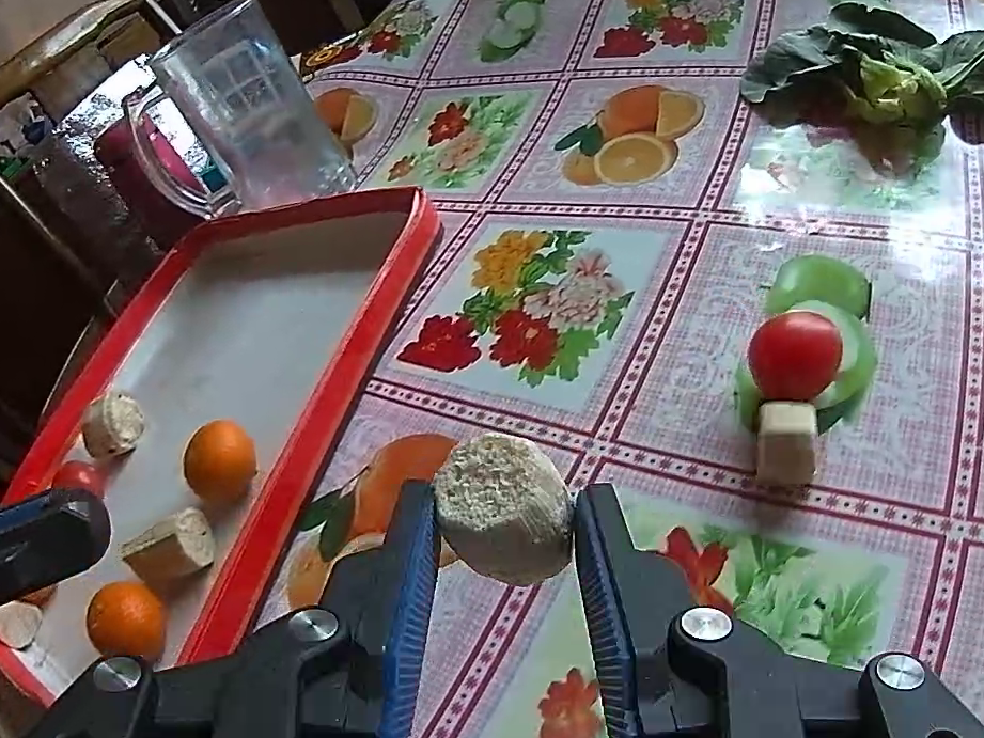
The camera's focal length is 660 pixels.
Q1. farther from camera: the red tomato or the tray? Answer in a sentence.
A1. When the red tomato and the tray are compared by camera distance, the farther is the tray.

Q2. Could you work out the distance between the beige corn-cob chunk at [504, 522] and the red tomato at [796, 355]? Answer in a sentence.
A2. The 3D distance between the beige corn-cob chunk and the red tomato comes to 4.7 inches.

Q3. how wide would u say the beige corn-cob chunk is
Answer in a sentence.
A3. To grasp the beige corn-cob chunk, the gripper must open about 1.0 inches.

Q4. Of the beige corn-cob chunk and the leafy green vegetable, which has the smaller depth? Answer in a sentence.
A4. Weighing the beige corn-cob chunk against the leafy green vegetable for camera distance, the nearer is the beige corn-cob chunk.

